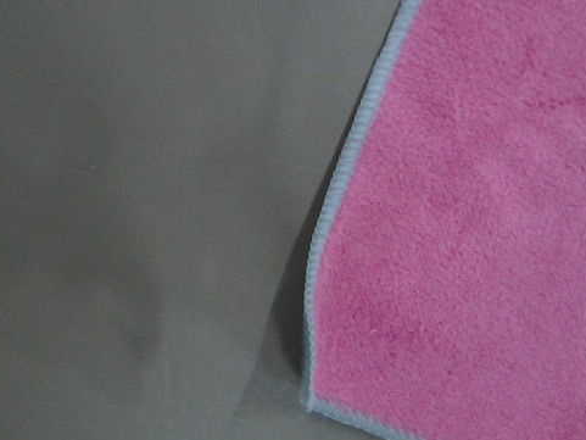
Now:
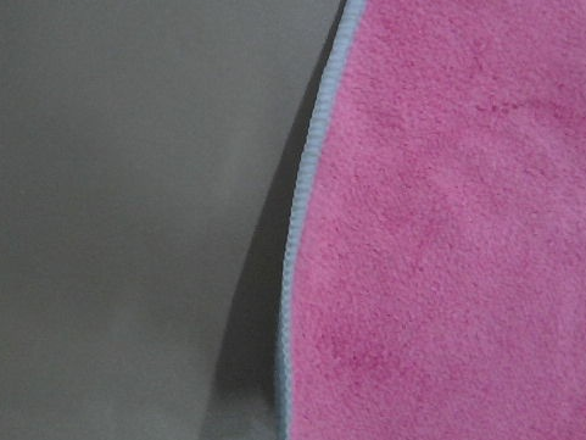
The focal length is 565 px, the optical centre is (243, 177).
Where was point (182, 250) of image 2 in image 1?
[239, 224]
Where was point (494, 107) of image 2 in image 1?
[541, 103]
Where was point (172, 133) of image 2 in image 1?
[235, 114]
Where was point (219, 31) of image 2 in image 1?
[284, 18]
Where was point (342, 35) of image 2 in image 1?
[398, 28]
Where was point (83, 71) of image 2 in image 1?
[155, 51]
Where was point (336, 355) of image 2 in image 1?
[373, 326]
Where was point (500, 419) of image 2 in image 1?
[522, 395]
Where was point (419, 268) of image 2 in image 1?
[459, 252]
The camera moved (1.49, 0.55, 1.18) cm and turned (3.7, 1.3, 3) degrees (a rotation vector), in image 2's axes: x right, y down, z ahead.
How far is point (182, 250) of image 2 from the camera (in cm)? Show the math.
Same point in image 1: (239, 224)
Lens distortion: small
Corrected for the turn = (239, 224) rotated by (-3.7, -1.3, -3) degrees = (230, 261)
Parallax in x = 230 - 182 = 48 px
Pixels from centre = 230 - 243 = -13 px
Depth = (focal length * move right - pixels from centre * move ahead) / parallax = (565 * 1.49 - (-13) * 1.18) / 48 = (841.85 - (-15.34)) / 48 = 857.19 / 48 = 17.9 cm
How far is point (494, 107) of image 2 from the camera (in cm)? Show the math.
Same point in image 1: (541, 103)
Lens distortion: small
Corrected for the turn = (541, 103) rotated by (-3.7, -1.3, -3) degrees = (520, 126)
Parallax in x = 520 - 494 = 26 px
Pixels from centre = 520 - 243 = 277 px
Depth = (focal length * move right - pixels from centre * move ahead) / parallax = (565 * 1.49 - 277 * 1.18) / 26 = (841.85 - 326.86) / 26 = 514.99 / 26 = 19.8 cm
